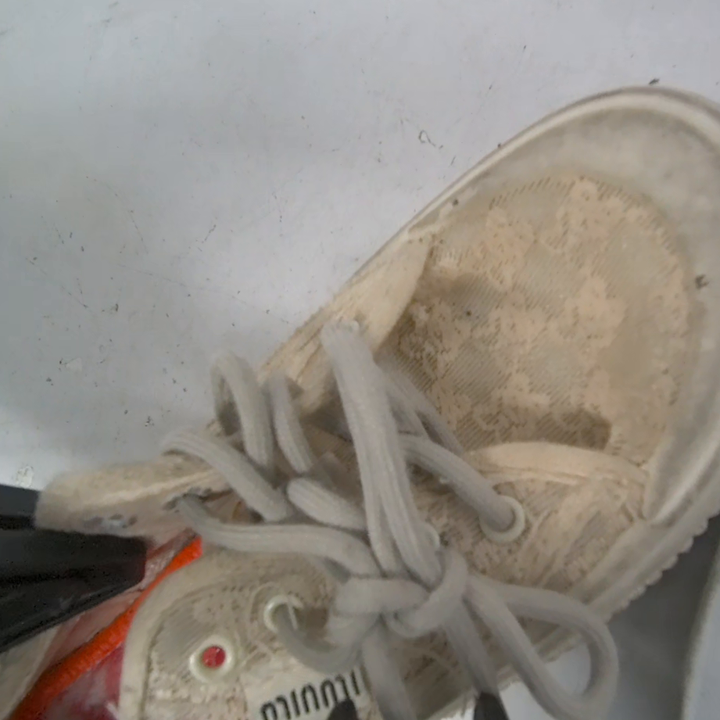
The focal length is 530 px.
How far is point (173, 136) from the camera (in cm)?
21.5
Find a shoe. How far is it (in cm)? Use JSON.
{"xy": [415, 545], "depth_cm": 9.7}
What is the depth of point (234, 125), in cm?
20.5
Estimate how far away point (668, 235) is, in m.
0.12
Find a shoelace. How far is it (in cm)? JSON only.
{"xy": [410, 591], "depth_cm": 9.6}
